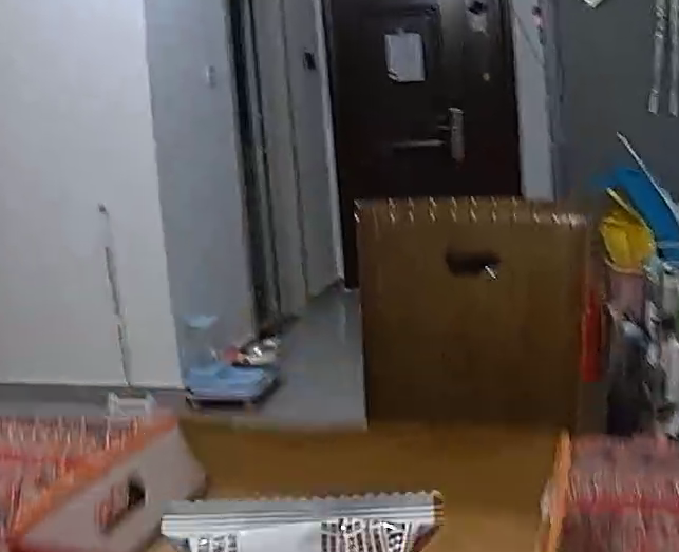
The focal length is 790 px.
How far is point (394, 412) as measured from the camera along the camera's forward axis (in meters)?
1.336

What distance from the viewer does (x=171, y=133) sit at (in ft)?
10.106

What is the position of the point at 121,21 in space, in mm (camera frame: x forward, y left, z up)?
(2860, 820, 1008)

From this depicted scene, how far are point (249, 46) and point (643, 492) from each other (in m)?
3.745

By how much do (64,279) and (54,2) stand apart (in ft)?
3.800

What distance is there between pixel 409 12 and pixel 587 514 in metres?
4.573

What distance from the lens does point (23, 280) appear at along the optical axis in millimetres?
3188

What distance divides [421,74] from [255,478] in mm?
4465

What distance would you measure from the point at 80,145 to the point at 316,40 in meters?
2.291

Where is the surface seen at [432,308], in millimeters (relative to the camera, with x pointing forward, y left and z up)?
(1313, -155, -53)

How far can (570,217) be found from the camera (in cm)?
126.2

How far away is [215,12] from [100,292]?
142.5 cm

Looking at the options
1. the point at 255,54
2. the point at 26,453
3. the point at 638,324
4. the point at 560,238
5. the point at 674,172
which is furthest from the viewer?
the point at 255,54

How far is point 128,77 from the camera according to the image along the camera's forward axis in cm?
289.9

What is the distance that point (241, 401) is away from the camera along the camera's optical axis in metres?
3.031

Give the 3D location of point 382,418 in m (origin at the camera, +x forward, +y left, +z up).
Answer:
(1.343, -0.076, -0.245)

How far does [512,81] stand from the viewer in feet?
15.339

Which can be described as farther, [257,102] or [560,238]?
[257,102]

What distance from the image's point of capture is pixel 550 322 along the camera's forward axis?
4.116ft

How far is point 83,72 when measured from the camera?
9.632ft

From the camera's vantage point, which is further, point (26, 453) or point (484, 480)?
point (26, 453)

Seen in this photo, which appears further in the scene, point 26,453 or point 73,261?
point 73,261

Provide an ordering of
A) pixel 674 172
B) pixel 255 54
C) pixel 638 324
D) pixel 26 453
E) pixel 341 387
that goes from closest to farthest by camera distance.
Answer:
pixel 26 453, pixel 638 324, pixel 674 172, pixel 341 387, pixel 255 54
